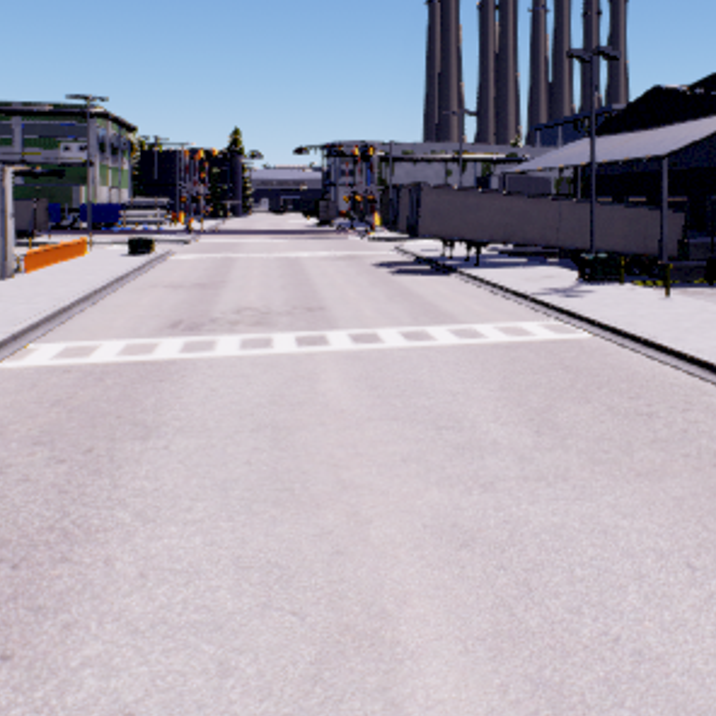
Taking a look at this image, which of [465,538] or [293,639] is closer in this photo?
[293,639]

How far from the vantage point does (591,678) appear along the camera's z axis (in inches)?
250

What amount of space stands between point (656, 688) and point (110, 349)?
1707cm

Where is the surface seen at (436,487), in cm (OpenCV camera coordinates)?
(109, 162, 1046)

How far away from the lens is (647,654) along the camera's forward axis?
21.5 ft

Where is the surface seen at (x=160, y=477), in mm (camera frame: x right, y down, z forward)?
(-2529, 1494, 11419)

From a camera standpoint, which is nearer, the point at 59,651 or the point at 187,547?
the point at 59,651

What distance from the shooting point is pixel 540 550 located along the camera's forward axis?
8.52 meters

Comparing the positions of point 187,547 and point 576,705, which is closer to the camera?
point 576,705

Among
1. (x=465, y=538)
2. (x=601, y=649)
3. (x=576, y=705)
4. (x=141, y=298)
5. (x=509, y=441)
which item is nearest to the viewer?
(x=576, y=705)

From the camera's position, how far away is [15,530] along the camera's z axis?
392 inches

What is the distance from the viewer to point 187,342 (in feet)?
70.4

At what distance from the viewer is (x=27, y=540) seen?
967 centimetres

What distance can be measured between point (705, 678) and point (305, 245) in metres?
58.4

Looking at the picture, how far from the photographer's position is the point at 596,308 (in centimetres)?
2387

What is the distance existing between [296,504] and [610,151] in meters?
35.9

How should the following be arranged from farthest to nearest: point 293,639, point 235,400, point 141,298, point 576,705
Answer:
point 141,298 > point 235,400 > point 293,639 > point 576,705

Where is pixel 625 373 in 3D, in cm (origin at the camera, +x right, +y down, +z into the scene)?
(578, 33, 1621)

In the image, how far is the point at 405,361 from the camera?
18180mm

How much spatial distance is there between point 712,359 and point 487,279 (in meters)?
17.3

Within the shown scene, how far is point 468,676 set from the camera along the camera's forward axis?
6.53 m

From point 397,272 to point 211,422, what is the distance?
26.7m

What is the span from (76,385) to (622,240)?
31710 mm
